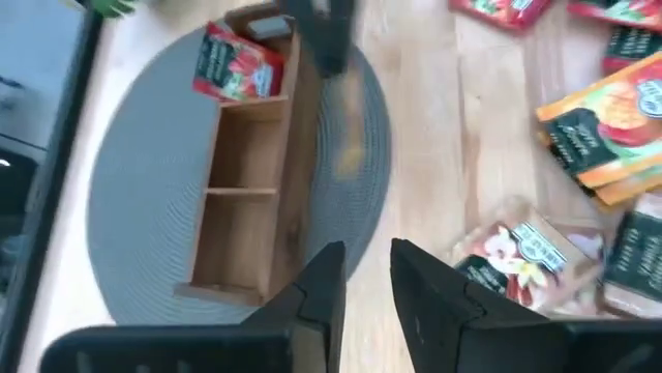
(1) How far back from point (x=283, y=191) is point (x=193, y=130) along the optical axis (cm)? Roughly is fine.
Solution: Close to 12 centimeters.
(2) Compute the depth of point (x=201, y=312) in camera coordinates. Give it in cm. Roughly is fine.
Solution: 31 centimeters or so.
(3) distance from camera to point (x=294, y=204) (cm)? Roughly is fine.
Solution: About 27 centimeters from the camera.
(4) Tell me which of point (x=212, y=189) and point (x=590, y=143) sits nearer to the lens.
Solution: Closer: point (x=590, y=143)
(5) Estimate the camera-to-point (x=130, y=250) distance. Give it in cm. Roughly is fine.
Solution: Looks like 37 centimeters.
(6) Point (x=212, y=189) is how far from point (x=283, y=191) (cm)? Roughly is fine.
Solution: Approximately 6 centimeters.
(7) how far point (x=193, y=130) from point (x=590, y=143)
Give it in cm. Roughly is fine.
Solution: Looks like 36 centimeters.
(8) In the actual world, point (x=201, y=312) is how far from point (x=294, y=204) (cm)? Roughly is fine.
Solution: About 14 centimeters apart.
